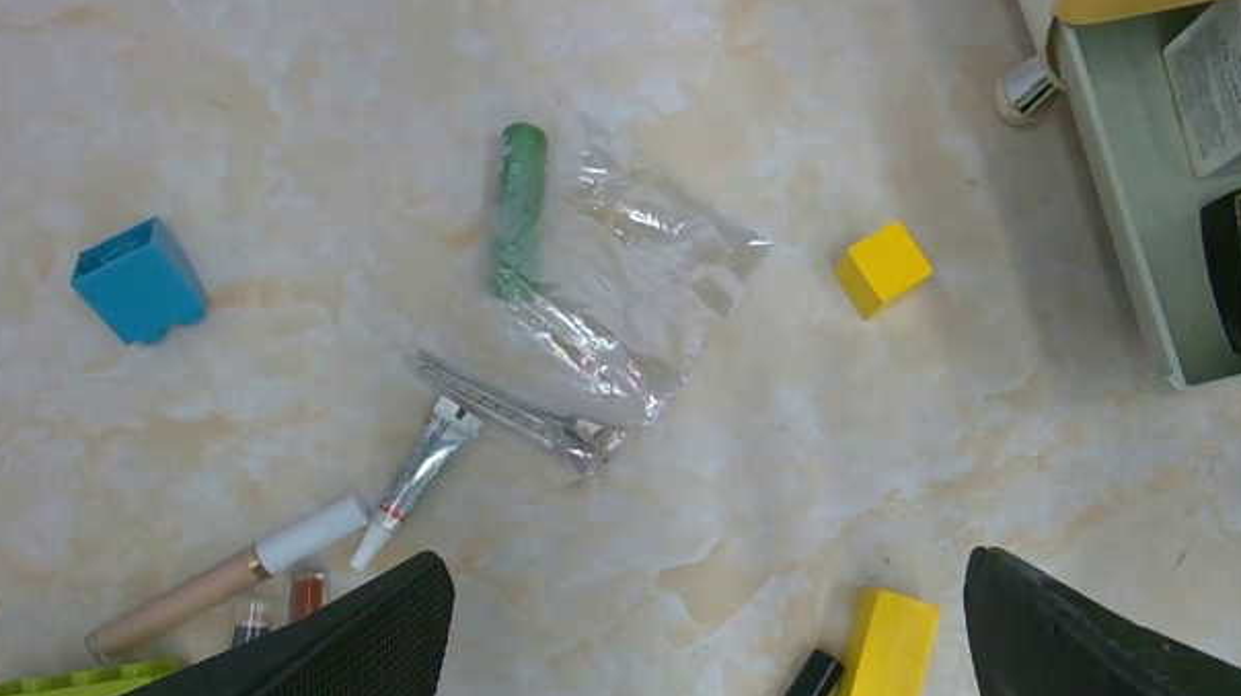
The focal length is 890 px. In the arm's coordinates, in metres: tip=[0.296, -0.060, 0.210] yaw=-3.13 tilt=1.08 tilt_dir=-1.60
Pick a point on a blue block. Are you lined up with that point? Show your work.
Blue block: pixel (138, 282)
Spot straight below the gripper: (669, 610)
Offset right in the picture ~ -0.194 m
Offset up in the picture ~ 0.114 m
Picture right, in the arm's axes = (cos(yaw), sin(yaw)) = (cos(-3.13), sin(-3.13)) = (-1.000, -0.012)
Picture up, in the arm's axes = (-sin(yaw), cos(yaw)) = (0.012, -1.000)
Move = offset right * picture right + offset up * picture up = -0.194 * (-1.000, -0.012) + 0.114 * (0.012, -1.000) = (0.195, -0.112) m
New position = tip + move = (0.296, -0.060) + (0.195, -0.112) = (0.491, -0.172) m
Distance to move = sqrt(0.195**2 + (-0.112)**2) = 0.225 m
Lined up (within 0.02 m)? 0.225 >= 0.02, so no
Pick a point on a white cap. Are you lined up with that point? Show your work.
White cap: pixel (337, 518)
Spot straight below the gripper: (669, 610)
Offset right in the picture ~ -0.122 m
Offset up in the picture ~ 0.032 m
Picture right, in the arm's axes = (cos(yaw), sin(yaw)) = (cos(-3.13), sin(-3.13)) = (-1.000, -0.012)
Picture up, in the arm's axes = (-sin(yaw), cos(yaw)) = (0.012, -1.000)
Move = offset right * picture right + offset up * picture up = -0.122 * (-1.000, -0.012) + 0.032 * (0.012, -1.000) = (0.122, -0.031) m
New position = tip + move = (0.296, -0.060) + (0.122, -0.031) = (0.418, -0.091) m
Distance to move = sqrt(0.122**2 + (-0.031)**2) = 0.126 m
Lined up (within 0.02 m)? 0.126 >= 0.02, so no
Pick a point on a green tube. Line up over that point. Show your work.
Green tube: pixel (527, 138)
Spot straight below the gripper: (669, 610)
Offset right in the picture ~ -0.059 m
Offset up in the picture ~ 0.181 m
Picture right, in the arm's axes = (cos(yaw), sin(yaw)) = (cos(-3.13), sin(-3.13)) = (-1.000, -0.012)
Picture up, in the arm's axes = (-sin(yaw), cos(yaw)) = (0.012, -1.000)
Move = offset right * picture right + offset up * picture up = -0.059 * (-1.000, -0.012) + 0.181 * (0.012, -1.000) = (0.061, -0.180) m
New position = tip + move = (0.296, -0.060) + (0.061, -0.180) = (0.357, -0.240) m
Distance to move = sqrt(0.061**2 + (-0.180)**2) = 0.190 m
Lined up before moving (within 0.02 m)? 0.190 >= 0.02, so no
